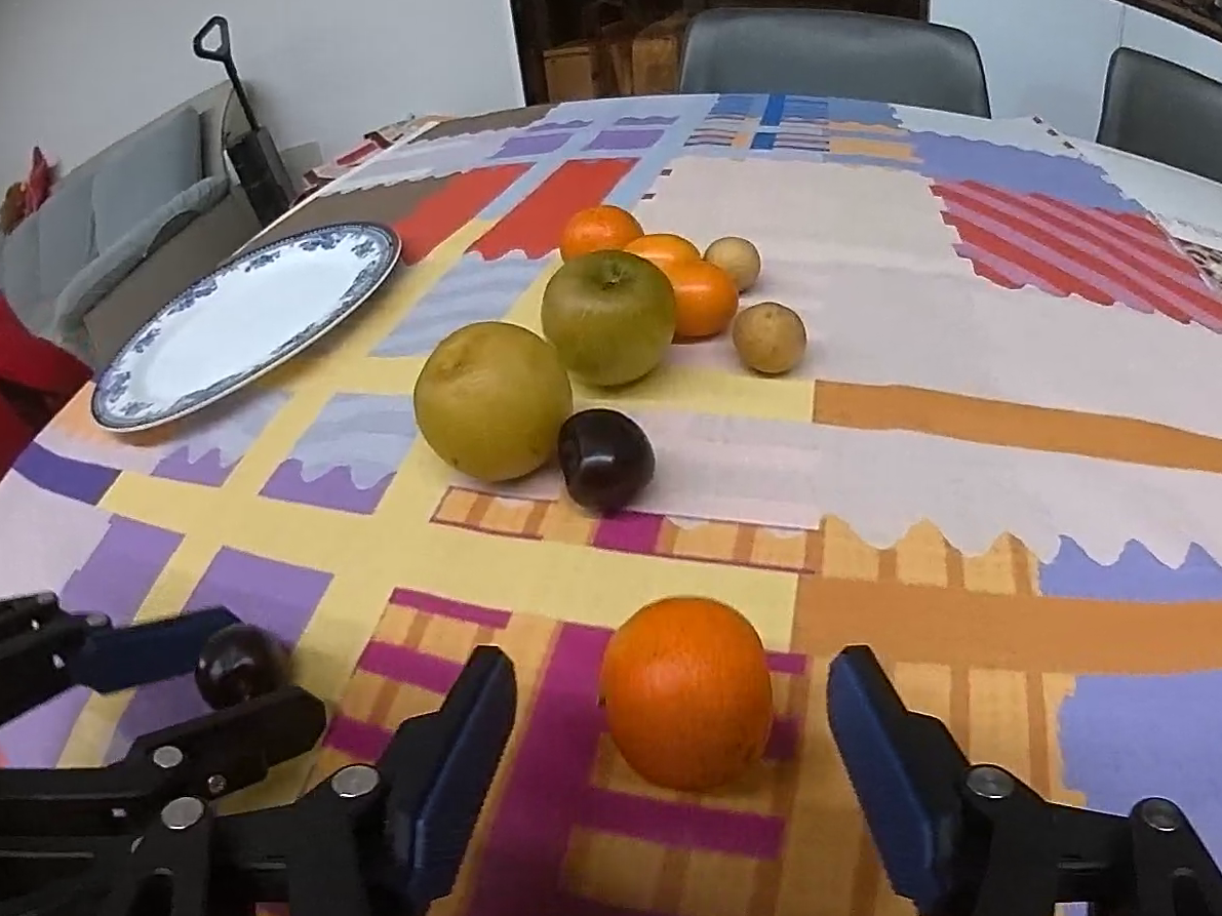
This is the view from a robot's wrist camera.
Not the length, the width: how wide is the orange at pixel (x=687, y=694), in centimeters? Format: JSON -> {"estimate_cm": 3.2}
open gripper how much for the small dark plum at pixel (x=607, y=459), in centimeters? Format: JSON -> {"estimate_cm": 2.6}
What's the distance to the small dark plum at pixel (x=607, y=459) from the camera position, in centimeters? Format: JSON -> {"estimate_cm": 17.6}
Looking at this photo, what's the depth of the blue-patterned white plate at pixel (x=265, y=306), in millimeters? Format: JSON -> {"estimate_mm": 323}
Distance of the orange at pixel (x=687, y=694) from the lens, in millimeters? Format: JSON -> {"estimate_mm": 110}
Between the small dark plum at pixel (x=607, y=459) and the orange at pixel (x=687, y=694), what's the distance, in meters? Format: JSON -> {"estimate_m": 0.083}
